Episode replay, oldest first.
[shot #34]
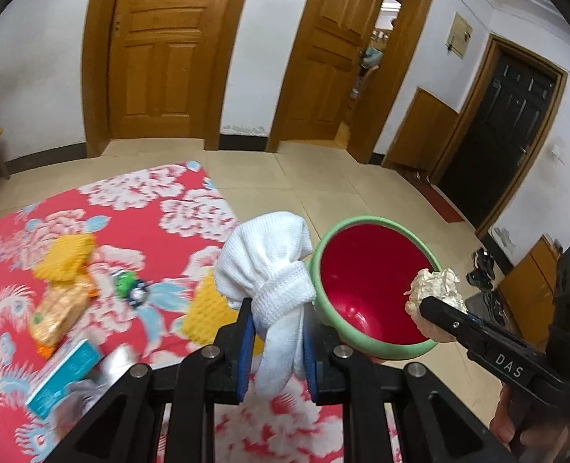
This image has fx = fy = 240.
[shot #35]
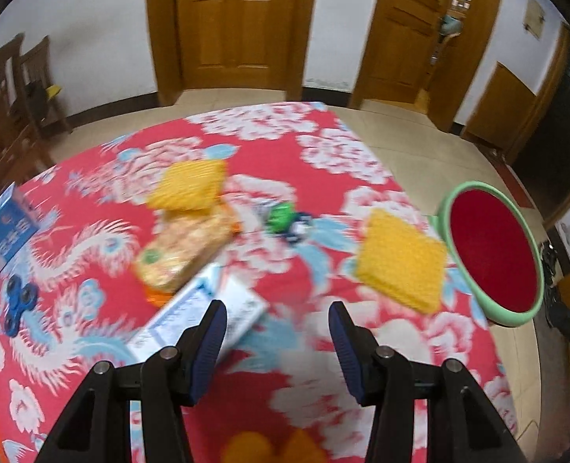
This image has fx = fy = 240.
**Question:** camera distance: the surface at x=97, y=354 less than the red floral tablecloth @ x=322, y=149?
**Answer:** yes

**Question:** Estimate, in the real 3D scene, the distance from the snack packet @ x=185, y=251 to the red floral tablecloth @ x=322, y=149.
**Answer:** 0.202 m

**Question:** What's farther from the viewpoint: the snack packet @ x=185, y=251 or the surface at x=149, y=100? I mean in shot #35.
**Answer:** the surface at x=149, y=100

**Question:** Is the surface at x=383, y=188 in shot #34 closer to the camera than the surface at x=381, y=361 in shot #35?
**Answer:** no

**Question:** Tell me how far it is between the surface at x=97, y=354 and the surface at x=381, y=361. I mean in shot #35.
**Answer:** 0.194 m

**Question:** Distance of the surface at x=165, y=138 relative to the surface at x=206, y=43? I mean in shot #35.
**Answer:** 1.608 m

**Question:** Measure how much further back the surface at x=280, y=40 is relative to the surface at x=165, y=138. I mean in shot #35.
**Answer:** 0.990 m

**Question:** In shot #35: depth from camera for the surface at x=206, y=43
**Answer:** 1.260 m

